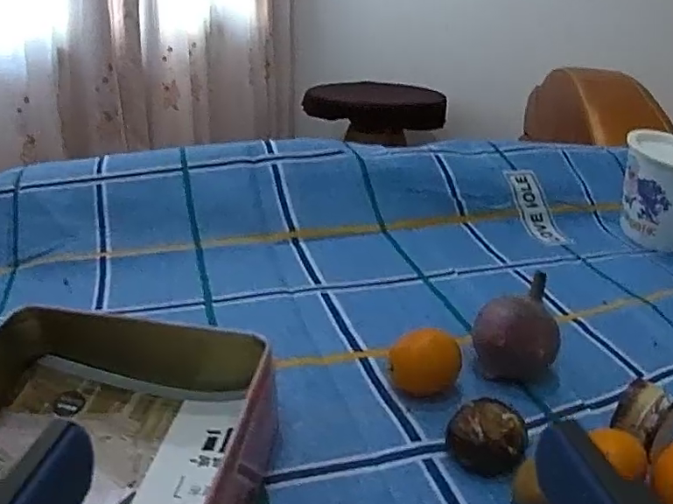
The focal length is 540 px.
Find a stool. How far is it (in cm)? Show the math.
Pixel: (378, 109)
Edges: (303, 108), (445, 118)
Size in pixels = √((445 − 303)² + (118 − 108)²) = 142 px
True size ≈ 57.6 cm
Depth = focal length × true size / size in pixels = 540 × 57.6 / 142 = 219.0 cm
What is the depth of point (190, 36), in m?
1.737
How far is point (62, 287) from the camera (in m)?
0.371
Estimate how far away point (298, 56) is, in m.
2.520
